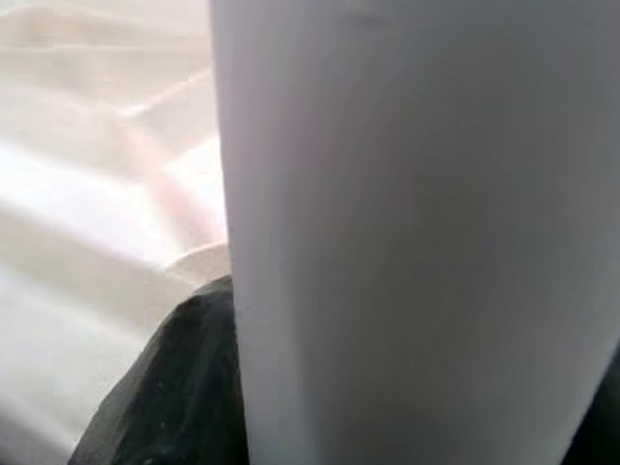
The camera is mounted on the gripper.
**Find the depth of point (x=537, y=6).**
4.7 cm

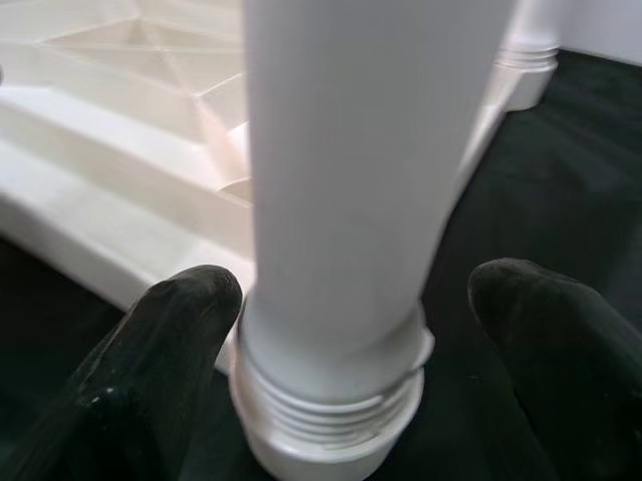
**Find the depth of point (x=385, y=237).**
6.5 cm

